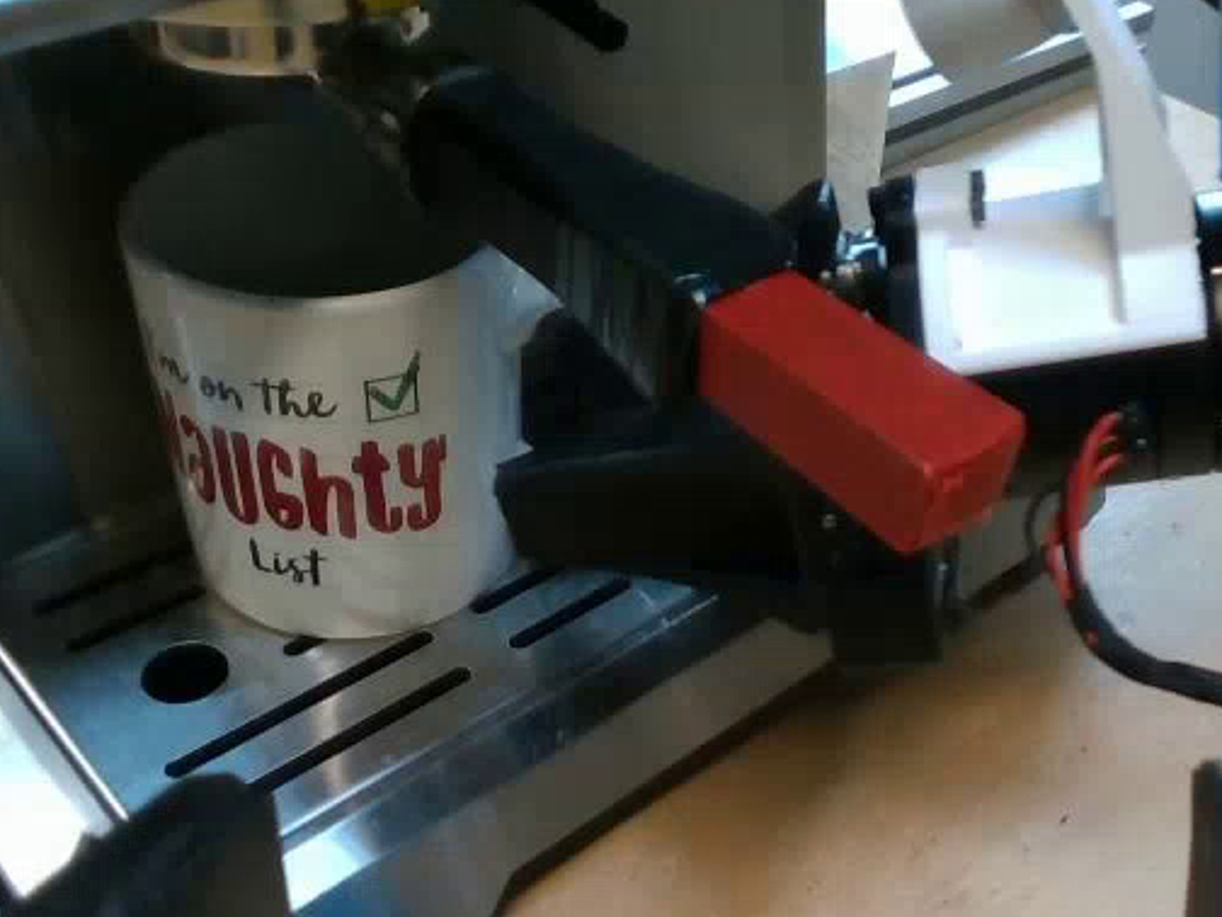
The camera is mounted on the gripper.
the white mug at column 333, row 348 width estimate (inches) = 3.2
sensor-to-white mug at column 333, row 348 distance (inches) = 11.4
